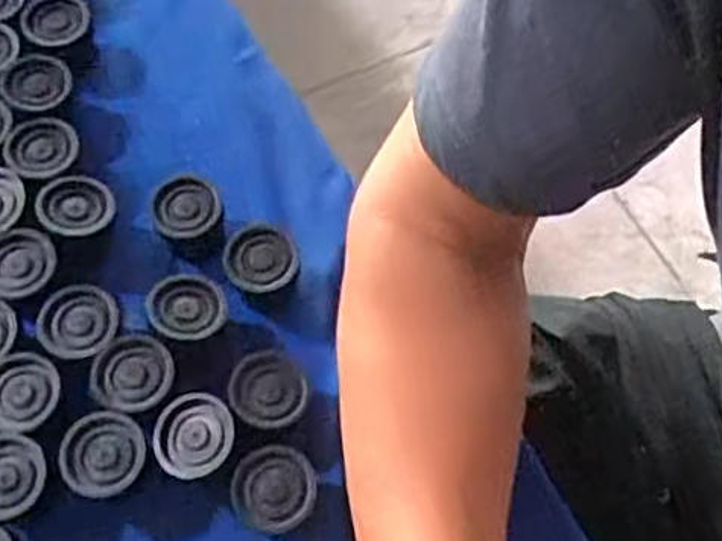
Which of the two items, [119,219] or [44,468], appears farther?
[119,219]

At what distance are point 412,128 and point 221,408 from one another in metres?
0.14

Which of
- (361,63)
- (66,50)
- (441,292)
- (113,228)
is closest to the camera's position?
(441,292)

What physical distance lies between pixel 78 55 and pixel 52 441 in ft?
0.70

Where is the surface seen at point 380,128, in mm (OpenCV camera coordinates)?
(31, -222, 1385)

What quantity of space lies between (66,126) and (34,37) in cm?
5.9

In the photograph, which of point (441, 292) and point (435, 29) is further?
point (435, 29)

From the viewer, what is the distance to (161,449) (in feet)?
1.24

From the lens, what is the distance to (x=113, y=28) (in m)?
0.49

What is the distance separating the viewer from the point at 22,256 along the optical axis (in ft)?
1.35

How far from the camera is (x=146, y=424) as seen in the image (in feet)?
1.25

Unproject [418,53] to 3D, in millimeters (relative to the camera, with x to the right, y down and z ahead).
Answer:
(93, -351, 1437)

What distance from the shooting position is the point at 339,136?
1.36 meters

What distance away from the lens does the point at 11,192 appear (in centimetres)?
42.1

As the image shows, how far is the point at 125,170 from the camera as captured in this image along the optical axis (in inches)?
17.36

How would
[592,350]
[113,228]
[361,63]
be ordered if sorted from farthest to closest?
[361,63], [592,350], [113,228]

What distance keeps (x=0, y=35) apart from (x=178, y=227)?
0.15 metres

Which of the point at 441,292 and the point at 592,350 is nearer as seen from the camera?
the point at 441,292

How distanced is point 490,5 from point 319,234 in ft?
0.57

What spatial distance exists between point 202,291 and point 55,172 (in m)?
0.10

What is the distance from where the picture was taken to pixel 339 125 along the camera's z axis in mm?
1360

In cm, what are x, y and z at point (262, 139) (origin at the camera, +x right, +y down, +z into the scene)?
(-5.3, -7.1, 47.7)

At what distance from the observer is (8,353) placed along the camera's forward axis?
1.280 ft
